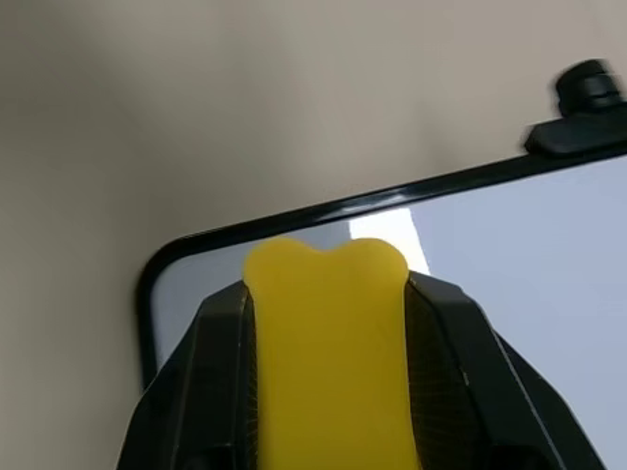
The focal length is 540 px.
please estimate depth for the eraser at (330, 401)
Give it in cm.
About 8.0 centimetres.
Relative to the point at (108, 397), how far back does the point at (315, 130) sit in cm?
The point at (315, 130) is farther by 6.0 centimetres.
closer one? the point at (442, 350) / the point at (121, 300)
I'd say the point at (442, 350).
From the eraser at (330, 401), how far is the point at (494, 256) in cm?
They're about 5.0 centimetres apart.
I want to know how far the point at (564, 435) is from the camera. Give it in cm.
6.4 centimetres, roughly.
